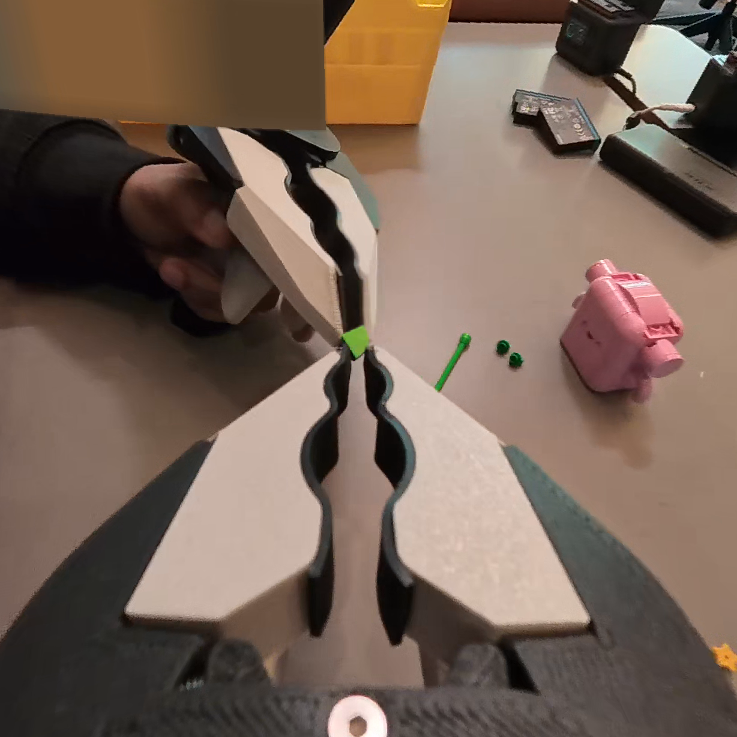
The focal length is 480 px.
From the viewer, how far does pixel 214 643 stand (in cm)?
6.0

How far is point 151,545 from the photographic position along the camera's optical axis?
0.236ft

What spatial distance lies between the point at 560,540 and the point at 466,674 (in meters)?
0.028

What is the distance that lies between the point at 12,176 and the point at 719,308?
442 mm

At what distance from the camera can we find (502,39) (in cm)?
61.0

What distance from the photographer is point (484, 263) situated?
0.344 meters

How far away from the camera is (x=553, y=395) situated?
27.6 cm

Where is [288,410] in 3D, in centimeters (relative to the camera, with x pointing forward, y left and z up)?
(10.2, 1.7, -0.9)

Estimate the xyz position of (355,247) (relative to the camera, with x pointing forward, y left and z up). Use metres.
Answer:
(0.185, 0.005, 0.045)

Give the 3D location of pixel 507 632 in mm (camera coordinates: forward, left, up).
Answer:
(62, -18, -35)

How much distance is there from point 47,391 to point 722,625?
0.338m

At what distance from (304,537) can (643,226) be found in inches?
16.06

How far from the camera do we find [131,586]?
6.6 cm

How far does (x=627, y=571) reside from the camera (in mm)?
70

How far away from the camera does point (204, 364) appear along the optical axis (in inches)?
10.65

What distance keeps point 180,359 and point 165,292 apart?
0.186 ft

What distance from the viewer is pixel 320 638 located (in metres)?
0.188

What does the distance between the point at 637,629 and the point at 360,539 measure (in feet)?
0.539
